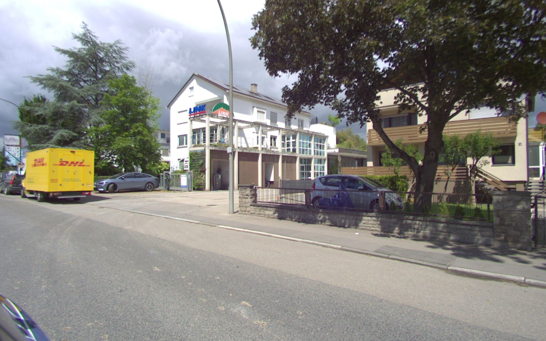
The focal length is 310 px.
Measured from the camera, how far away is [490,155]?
1670cm

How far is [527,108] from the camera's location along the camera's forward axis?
11.2 metres

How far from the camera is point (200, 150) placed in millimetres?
26245

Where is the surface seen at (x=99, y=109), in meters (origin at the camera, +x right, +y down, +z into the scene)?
(-15.28, -5.23, 26.52)

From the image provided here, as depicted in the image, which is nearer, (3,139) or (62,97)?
(62,97)

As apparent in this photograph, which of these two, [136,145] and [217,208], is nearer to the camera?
[217,208]

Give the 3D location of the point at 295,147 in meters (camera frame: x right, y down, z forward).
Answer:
(2.66, -2.60, 36.19)

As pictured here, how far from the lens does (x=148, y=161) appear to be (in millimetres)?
26377

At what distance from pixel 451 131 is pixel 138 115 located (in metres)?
24.2

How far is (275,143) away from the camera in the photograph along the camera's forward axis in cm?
3749

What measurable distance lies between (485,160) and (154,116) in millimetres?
28277

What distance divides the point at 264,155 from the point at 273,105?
7.61 m

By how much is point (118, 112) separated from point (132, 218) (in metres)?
18.1

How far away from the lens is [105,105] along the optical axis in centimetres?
2605

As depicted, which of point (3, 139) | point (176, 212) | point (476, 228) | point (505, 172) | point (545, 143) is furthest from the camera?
point (3, 139)

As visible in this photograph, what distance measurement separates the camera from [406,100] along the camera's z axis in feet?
30.5

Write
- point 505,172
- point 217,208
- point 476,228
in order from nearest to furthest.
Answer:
1. point 476,228
2. point 217,208
3. point 505,172

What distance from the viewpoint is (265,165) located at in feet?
111

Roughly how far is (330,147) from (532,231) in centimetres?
3902

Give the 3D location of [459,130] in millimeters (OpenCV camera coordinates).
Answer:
(11375, -2395, 19028)

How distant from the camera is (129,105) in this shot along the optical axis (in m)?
25.1

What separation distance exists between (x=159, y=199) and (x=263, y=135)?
18359mm

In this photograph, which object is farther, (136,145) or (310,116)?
(310,116)
